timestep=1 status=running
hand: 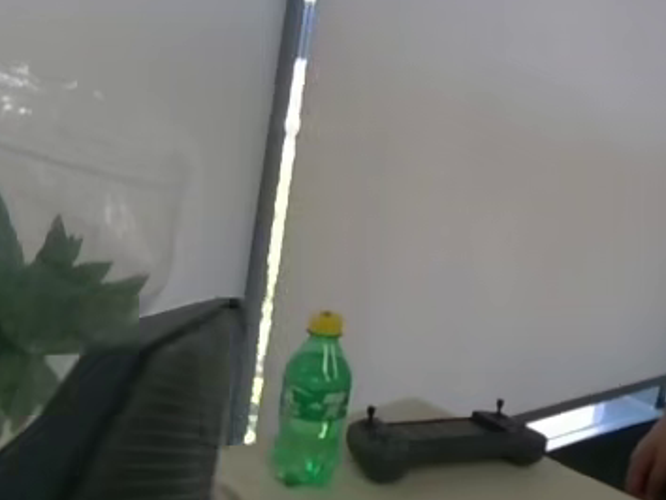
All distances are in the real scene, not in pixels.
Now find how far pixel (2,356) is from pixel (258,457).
400 millimeters

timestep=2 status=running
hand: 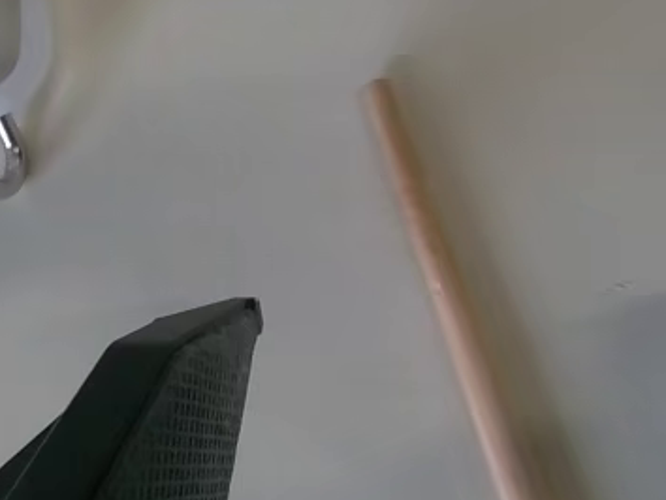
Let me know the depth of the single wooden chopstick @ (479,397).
116 millimeters

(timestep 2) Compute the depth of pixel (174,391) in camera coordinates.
76 millimeters

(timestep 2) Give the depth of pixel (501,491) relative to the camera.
113 millimeters

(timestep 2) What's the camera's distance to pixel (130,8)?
144 millimeters

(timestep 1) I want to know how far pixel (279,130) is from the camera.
947 millimeters

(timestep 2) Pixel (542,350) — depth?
116 millimeters

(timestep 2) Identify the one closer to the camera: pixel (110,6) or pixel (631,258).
Pixel (631,258)

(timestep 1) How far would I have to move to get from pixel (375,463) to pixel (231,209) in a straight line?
363 millimeters

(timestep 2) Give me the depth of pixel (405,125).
128 millimeters

